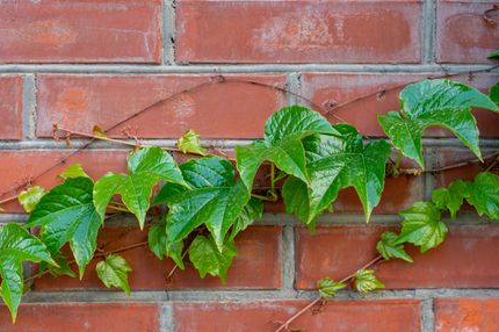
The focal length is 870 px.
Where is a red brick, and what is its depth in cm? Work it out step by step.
Location: (165, 116)
Endpoints: (40, 102), (281, 105)
Apparent size = √((281 − 40)² + (105 − 102)²) = 241 px
Physical size ≈ 24.4 cm
Depth = focal length × physical size / apparent size = 870 × 24.4 / 241 = 88.1 cm
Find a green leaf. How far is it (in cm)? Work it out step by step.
Location: (435, 113)
Endpoints: (382, 127), (493, 102)
Apparent size = √((493 − 382)² + (127 − 102)²) = 114 px
Physical size ≈ 10.9 cm
Depth = focal length × physical size / apparent size = 870 × 10.9 / 114 = 83.2 cm
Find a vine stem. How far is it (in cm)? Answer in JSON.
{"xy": [306, 309], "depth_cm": 88.7}
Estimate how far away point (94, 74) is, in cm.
88.0
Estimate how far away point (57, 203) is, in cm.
84.3
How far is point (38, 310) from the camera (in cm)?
88.5
